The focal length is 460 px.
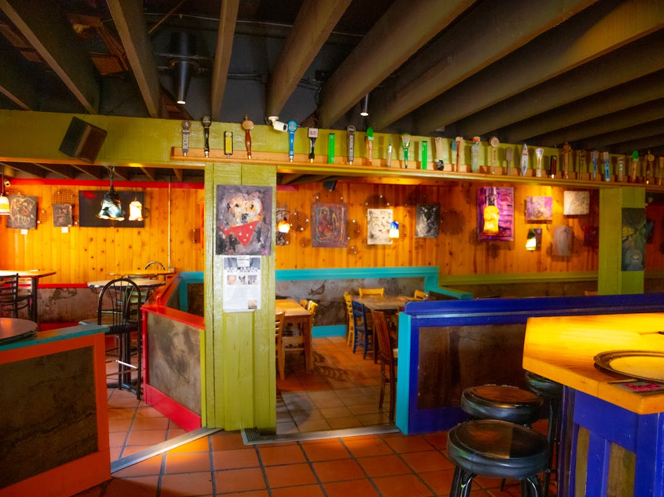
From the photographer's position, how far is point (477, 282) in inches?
338

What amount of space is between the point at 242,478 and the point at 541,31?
3223mm

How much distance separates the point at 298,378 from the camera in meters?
5.74

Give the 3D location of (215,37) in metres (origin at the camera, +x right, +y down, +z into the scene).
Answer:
(-0.87, -1.59, 3.45)

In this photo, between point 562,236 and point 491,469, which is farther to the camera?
point 562,236

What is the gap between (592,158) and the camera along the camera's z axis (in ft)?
15.8

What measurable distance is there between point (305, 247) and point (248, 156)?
14.2 ft

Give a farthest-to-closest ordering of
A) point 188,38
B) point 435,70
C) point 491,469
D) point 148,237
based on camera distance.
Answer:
point 148,237 → point 188,38 → point 435,70 → point 491,469

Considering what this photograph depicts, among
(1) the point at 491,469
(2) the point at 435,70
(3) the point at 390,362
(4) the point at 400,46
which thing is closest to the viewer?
(1) the point at 491,469

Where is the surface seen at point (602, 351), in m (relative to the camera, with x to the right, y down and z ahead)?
(1.32, 0.51, 2.18)

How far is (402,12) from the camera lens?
2269 mm

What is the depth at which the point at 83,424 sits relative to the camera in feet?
9.99

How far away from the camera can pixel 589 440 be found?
1919 mm

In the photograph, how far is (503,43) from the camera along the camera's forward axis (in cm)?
221

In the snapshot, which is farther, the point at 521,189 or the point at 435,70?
the point at 521,189

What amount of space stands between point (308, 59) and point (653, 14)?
1.60 m

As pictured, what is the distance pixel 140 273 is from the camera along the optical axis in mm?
7087

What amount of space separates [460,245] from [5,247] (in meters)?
7.98

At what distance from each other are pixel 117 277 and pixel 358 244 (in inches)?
163

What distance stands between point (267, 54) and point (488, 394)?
2.91 m

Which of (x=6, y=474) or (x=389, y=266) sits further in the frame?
(x=389, y=266)

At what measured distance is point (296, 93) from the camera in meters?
3.99

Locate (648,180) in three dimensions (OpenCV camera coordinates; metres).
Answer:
(3.64, -0.78, 5.13)
